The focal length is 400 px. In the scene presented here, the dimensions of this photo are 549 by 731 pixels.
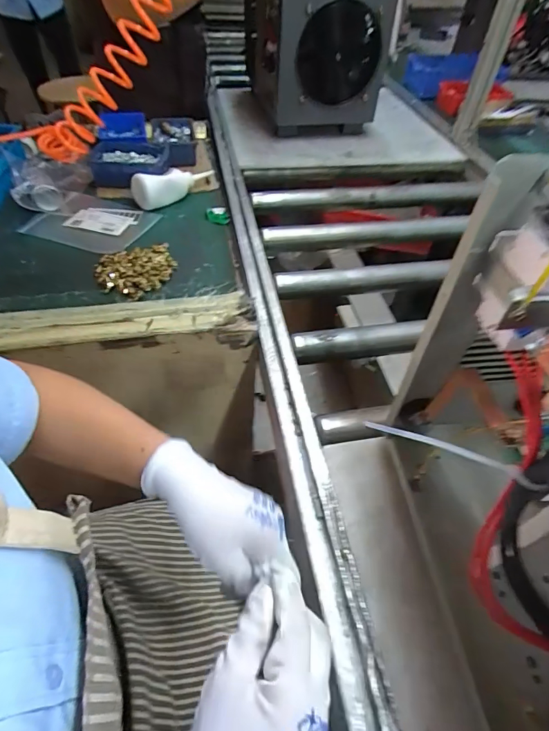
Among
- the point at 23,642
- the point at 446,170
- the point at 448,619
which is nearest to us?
the point at 23,642

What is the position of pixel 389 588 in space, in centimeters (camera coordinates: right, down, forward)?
(10.5, 20.4, 37.0)

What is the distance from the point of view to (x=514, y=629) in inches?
10.70

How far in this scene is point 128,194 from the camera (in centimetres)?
80.5

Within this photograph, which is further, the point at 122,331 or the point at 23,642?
the point at 122,331

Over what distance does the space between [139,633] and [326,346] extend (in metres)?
0.429

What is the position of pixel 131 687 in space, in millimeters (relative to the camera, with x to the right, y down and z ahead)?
(-146, 329, 414)

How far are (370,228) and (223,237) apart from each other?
31.9cm

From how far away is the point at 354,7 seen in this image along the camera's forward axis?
89.9 centimetres

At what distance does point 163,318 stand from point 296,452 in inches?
10.47

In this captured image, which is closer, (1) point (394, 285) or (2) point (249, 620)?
(2) point (249, 620)

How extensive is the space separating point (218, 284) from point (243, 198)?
33.0 centimetres

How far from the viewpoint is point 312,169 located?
1022 millimetres

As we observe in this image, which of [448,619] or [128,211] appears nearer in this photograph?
[448,619]

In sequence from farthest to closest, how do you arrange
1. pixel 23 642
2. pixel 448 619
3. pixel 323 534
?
1. pixel 323 534
2. pixel 448 619
3. pixel 23 642

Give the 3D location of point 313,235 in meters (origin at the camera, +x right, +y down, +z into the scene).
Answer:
(0.079, -0.263, 0.820)

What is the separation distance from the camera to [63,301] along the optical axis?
58.9cm

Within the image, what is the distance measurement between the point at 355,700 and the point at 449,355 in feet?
0.973

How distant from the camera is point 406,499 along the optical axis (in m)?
0.421

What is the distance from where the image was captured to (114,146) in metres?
0.876

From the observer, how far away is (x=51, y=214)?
743 millimetres

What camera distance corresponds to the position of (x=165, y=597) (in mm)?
511

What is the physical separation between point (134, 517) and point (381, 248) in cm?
93.4
